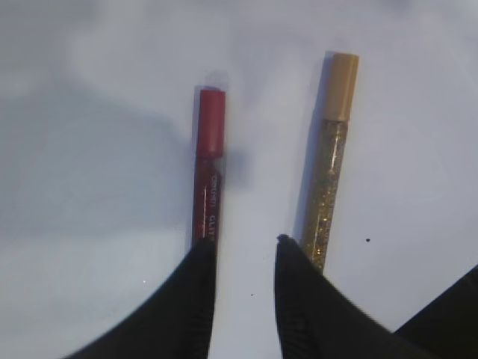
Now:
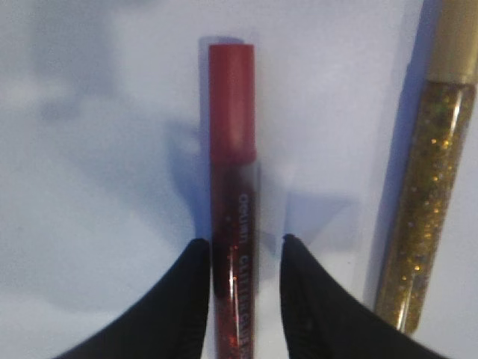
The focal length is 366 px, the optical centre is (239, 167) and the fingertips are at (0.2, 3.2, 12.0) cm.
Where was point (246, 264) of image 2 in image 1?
[214, 221]
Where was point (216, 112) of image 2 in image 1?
[202, 128]
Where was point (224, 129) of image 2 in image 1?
[206, 138]
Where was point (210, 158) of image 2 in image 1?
[196, 154]
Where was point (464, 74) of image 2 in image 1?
[340, 116]
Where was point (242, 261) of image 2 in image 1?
[211, 219]
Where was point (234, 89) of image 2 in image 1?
[213, 115]
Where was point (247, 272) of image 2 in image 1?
[214, 227]
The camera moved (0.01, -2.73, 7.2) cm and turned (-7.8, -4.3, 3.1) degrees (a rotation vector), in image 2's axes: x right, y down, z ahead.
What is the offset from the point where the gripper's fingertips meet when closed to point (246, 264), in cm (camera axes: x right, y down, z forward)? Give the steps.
Match in image 1: (214, 221)
Lens distortion: small
Without the rotation = (214, 221) rotated by (7.8, 4.3, -3.1) degrees = (243, 171)
Shift in y = 171 − 264 = -93 px
Pixels from centre = 171 − 167 = 4 px
Depth = (focal length × move down − pixels from centre × move ahead) / shift = (366 × (-2.73) − 4 × 7.2) / (-93) = (-999.18 − 28.8) / (-93) = -1027.98 / (-93) = 11.1 cm
Right of the camera = (x − centre x) × depth / focal length = (246 − 239) × 11.1 / 366 = 0.2 cm
Down from the camera = (y − centre y) × depth / focal length = (264 − 167) × 11.1 / 366 = 2.9 cm
Offset = (right, down, depth) − fingertips = (0.2, 2.9, 11.1) − (0.2, 3.2, 12.0) = (0.0, -0.3, -0.9) cm
Would closing now pinch that exact spot? yes
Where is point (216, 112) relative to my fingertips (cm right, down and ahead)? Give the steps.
Match in image 1: (202, 128)
Lens distortion: small
Without the rotation = (202, 128) rotated by (7.8, 4.3, -3.1) degrees = (226, 78)
Shift in y = 78 − 112 = -34 px
Pixels from centre = 78 − 167 = -89 px
Depth = (focal length × move down − pixels from centre × move ahead) / shift = (366 × (-2.73) − (-89) × 7.2) / (-34) = (-999.18 − (-640.8)) / (-34) = -358.38 / (-34) = 10.5 cm
Right of the camera = (x − centre x) × depth / focal length = (216 − 239) × 10.5 / 366 = -0.7 cm
Down from the camera = (y − centre y) × depth / focal length = (112 − 167) × 10.5 / 366 = -1.6 cm
Offset = (right, down, depth) − fingertips = (-0.7, -1.6, 10.5) − (0.2, 3.2, 12.0) = (-0.9, -4.8, -1.5) cm
Would closing now pinch that exact spot? no
